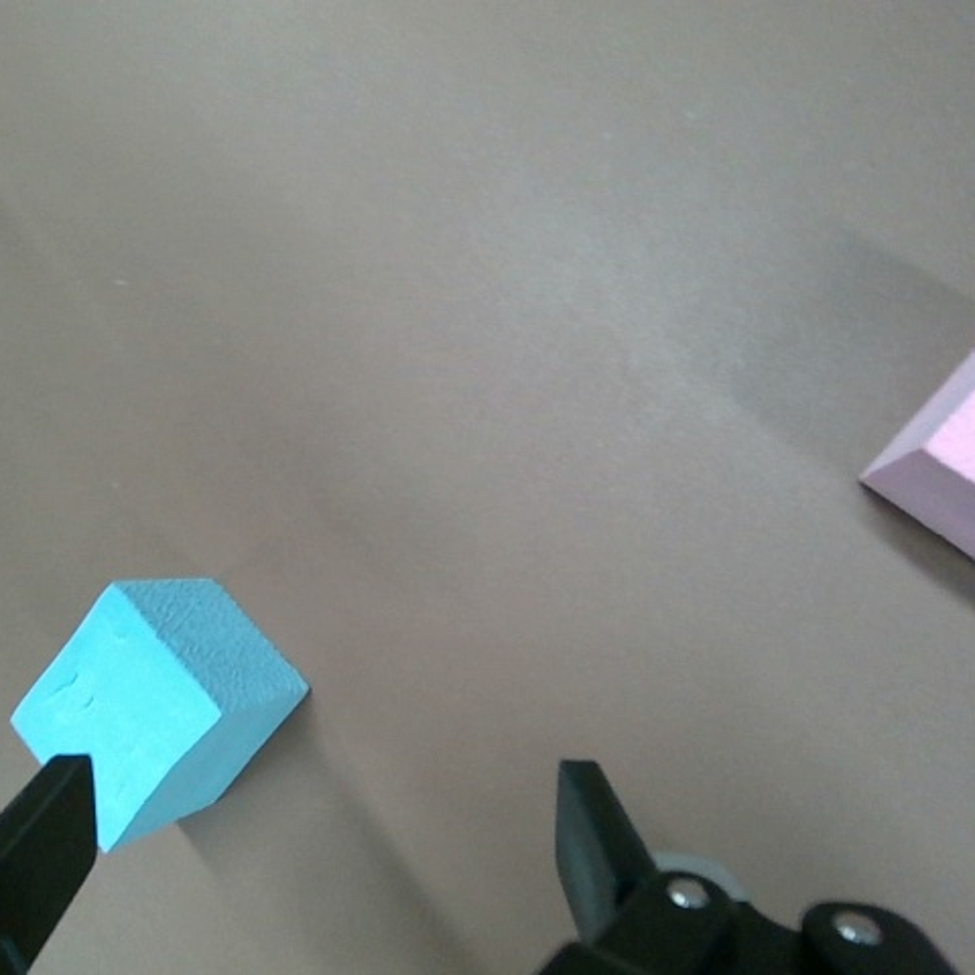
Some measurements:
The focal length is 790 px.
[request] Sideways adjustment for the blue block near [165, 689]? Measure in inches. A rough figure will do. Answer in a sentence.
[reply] The off-center distance of the blue block near [165, 689] from the gripper centerline is 2 in left.
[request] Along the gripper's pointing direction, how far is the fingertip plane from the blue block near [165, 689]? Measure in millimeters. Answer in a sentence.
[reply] Ignoring sideways offset, the blue block near [165, 689] is ahead of the fingertips along the gripper's pointing direction by 80 mm.
